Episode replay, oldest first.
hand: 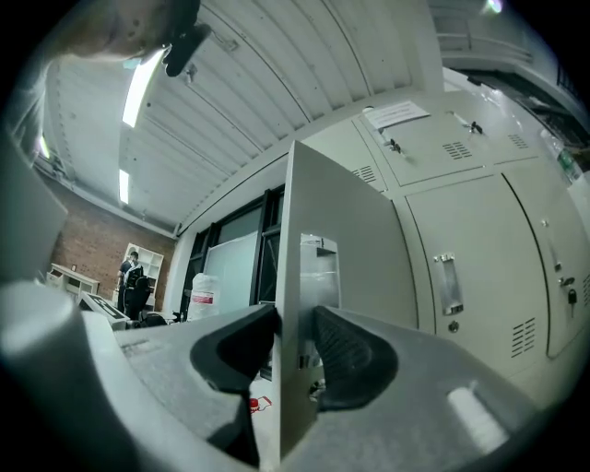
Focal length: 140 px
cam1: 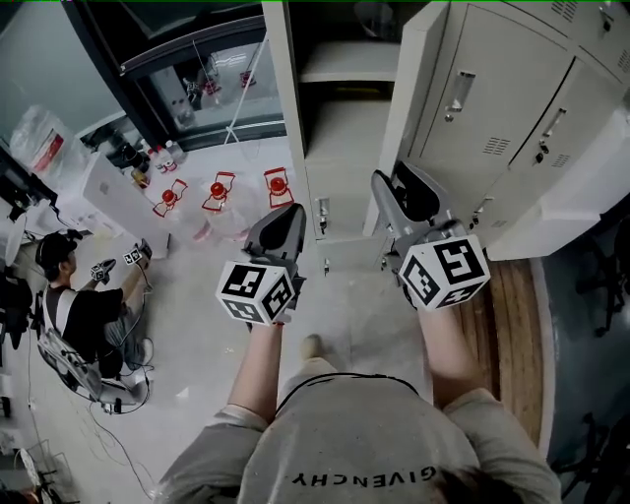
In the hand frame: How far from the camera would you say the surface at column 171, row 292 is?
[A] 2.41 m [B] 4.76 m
A
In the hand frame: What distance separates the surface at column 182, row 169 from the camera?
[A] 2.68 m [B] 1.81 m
B
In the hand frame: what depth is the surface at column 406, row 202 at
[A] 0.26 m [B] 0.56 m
A
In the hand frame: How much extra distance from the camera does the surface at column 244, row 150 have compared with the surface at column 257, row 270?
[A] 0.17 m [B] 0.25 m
B
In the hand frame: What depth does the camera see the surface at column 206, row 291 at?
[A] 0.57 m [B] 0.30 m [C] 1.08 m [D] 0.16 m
C
